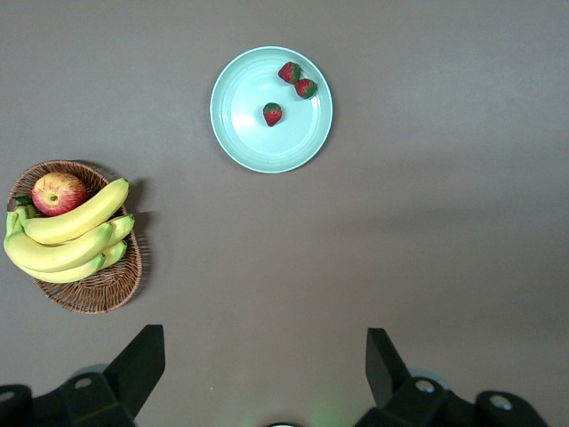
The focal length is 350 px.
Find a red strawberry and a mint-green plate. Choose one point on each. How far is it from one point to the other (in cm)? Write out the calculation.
Red strawberry: at (271, 110), depth ~ 55.0 cm
Mint-green plate: at (250, 84), depth ~ 56.9 cm
Gap across the image ~ 6.2 cm
Depth gap = 56.9 - 55.0 = 1.9 cm
Total distance = sqrt(gap across the image**2 + depth gap**2) = sqrt(6.2**2 + 1.9**2) = 6.5 cm
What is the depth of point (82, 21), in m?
0.55
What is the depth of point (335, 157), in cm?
59.9
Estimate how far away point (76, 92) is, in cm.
57.1
